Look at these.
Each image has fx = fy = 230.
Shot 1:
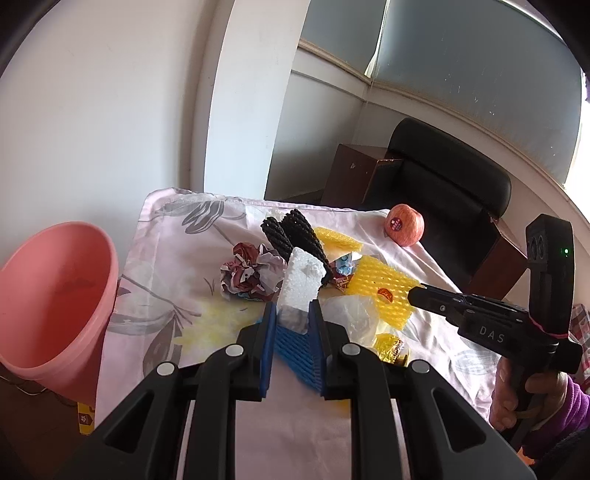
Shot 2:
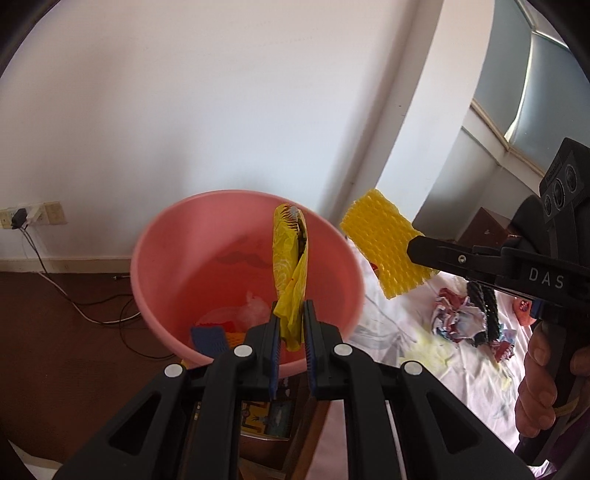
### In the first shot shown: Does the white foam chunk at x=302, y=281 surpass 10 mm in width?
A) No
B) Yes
B

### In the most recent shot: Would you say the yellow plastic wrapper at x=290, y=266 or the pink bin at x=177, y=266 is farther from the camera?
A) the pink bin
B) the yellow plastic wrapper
A

